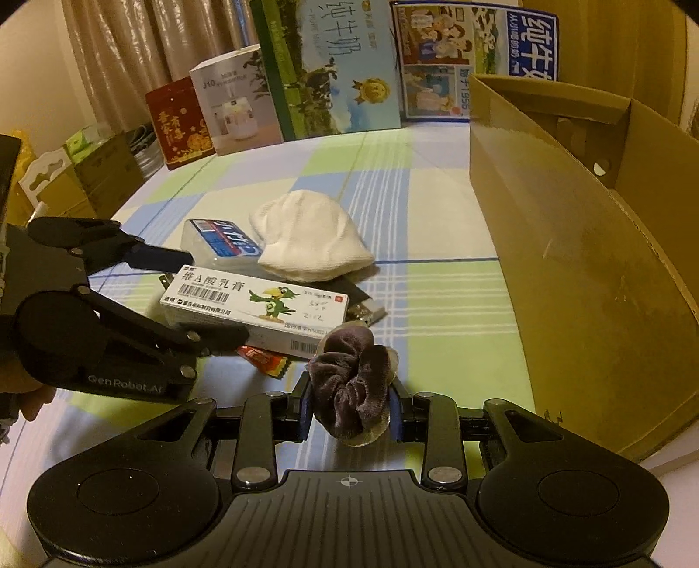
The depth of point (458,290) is 24.0 cm.
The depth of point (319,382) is 12.7 cm.
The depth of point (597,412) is 9.2 cm.
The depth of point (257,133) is 50.2 cm.
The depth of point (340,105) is 46.2 cm.
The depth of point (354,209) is 33.4 cm.
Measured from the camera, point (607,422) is 8.4 cm away.
